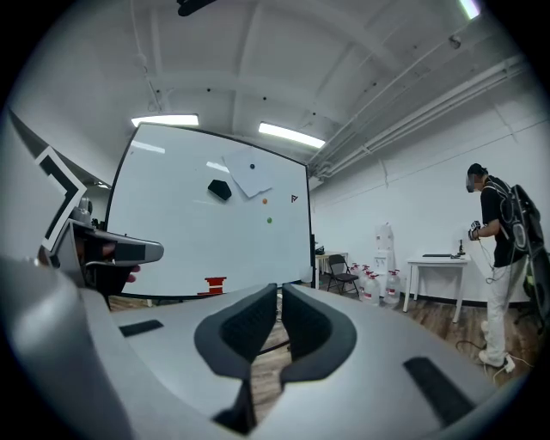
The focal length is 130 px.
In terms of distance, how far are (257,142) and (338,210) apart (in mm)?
2908

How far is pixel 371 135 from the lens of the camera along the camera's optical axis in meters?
2.234

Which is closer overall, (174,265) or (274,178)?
(174,265)

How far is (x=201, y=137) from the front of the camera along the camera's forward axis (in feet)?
2.048

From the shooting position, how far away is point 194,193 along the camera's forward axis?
1.902 feet

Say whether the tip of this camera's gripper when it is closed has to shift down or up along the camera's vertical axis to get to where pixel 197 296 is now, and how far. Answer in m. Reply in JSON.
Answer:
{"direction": "down", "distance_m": 0.319}

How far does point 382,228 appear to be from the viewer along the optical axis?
2063 mm

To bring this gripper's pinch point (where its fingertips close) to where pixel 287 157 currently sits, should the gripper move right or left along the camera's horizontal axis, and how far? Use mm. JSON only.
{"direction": "right", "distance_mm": 86}

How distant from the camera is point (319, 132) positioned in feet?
9.311

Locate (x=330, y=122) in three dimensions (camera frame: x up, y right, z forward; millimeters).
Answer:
(2256, 1232, 2486)

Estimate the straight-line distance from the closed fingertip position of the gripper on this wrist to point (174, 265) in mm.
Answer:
620

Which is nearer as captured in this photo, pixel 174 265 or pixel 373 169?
pixel 174 265

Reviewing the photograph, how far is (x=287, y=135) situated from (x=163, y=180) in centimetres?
213.2

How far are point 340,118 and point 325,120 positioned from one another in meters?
0.356

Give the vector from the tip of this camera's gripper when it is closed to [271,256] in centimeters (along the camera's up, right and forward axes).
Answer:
(-16.7, -2.9, 64.7)

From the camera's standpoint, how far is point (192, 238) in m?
0.549

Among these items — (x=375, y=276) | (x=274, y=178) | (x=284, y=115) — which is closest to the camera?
(x=274, y=178)

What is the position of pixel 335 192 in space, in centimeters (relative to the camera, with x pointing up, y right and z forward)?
(82.5, 174.8, 367.1)

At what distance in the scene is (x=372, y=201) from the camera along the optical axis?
2487 millimetres

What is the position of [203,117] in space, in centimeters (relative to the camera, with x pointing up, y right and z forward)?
(240.5, -173.9, 234.5)

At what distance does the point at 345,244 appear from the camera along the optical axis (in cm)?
321.0

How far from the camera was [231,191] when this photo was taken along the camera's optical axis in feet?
2.238

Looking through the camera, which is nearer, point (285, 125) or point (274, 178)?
point (274, 178)

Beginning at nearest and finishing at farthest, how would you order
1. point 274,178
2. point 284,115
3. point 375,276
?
point 274,178
point 375,276
point 284,115

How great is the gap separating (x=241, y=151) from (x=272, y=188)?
308mm

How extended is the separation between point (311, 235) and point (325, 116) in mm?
2853

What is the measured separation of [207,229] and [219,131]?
3.423 metres
